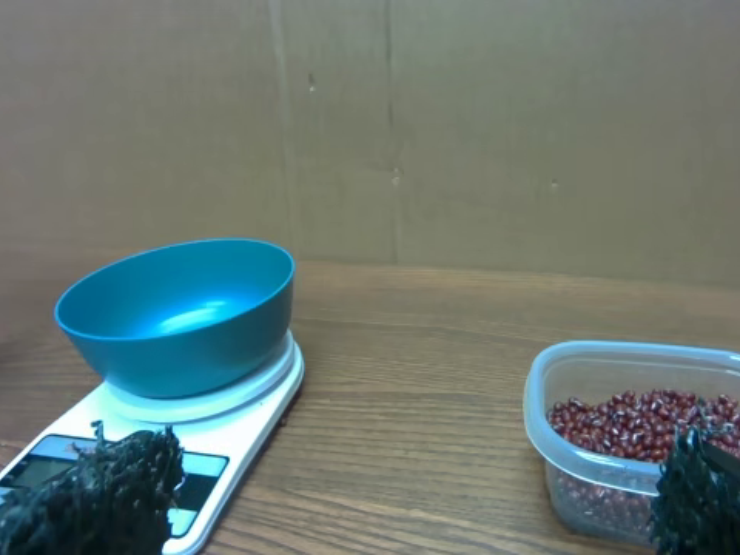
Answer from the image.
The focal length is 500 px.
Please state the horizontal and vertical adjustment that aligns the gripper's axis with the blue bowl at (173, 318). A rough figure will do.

224 millimetres left / 146 millimetres down

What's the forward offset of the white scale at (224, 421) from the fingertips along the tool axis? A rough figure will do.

203 millimetres

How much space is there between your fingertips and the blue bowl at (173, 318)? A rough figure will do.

411 millimetres

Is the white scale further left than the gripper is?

yes

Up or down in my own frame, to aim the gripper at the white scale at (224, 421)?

down

